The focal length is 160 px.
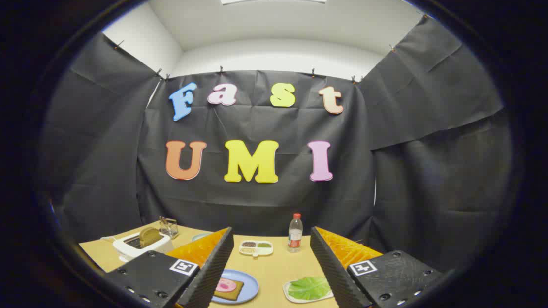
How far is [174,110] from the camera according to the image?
3.409ft

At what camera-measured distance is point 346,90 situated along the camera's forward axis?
1104 mm

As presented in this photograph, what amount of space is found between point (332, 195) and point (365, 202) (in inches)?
10.08

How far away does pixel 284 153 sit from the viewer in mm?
1040

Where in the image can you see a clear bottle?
(295, 233)

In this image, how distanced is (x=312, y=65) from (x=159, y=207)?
180.9cm

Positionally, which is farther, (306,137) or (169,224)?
(306,137)

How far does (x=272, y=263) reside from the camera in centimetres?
49.8

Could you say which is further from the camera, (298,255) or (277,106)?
(277,106)

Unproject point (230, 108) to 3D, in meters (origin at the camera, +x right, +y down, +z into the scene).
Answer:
(-0.316, -0.378, 1.072)

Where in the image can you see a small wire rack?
(169,226)

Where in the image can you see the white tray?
(290,293)

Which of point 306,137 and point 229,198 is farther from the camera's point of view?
point 306,137

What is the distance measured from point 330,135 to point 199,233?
43.53 inches

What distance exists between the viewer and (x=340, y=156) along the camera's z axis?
103.1 centimetres

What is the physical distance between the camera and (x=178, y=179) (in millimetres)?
931

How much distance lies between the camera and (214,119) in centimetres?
105.3

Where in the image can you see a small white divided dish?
(256,247)

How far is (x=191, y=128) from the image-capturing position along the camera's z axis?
1.027 m

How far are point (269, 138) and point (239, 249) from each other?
78.3 centimetres

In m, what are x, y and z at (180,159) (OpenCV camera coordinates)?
(-0.648, 0.038, 0.968)
